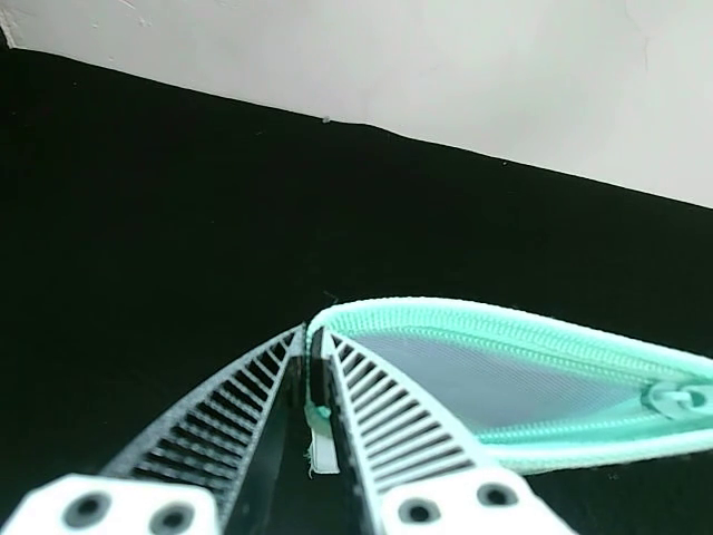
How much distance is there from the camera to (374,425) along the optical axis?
0.328 ft

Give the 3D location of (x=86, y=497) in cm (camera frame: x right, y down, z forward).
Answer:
(-4.0, 3.4, 7.5)

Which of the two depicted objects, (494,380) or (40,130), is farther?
(40,130)

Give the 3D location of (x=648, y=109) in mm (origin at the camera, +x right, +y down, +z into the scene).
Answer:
(256, -140, 442)

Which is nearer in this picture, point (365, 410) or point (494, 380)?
point (365, 410)

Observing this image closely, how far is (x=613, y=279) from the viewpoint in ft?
1.36

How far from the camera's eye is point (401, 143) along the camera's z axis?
52.0 centimetres

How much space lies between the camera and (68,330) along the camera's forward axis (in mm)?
367

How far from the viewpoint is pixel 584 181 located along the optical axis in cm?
49.3

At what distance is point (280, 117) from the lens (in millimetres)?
538

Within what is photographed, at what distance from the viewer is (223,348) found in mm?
361

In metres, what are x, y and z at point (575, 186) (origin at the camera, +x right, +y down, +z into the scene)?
(0.211, -0.080, 0.487)

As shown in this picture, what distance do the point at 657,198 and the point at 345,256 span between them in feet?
1.00

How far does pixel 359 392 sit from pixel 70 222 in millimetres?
411

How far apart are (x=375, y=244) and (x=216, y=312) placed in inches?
5.63

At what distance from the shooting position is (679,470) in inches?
12.49

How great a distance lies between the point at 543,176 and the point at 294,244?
0.837ft

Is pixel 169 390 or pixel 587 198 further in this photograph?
pixel 587 198

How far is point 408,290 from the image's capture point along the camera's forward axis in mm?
403

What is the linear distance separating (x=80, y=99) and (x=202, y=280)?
0.29 metres

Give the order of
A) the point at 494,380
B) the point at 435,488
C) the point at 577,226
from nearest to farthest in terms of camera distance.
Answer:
1. the point at 435,488
2. the point at 494,380
3. the point at 577,226

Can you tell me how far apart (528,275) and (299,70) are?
29.0 centimetres

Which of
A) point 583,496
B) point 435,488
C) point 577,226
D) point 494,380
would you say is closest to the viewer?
point 435,488
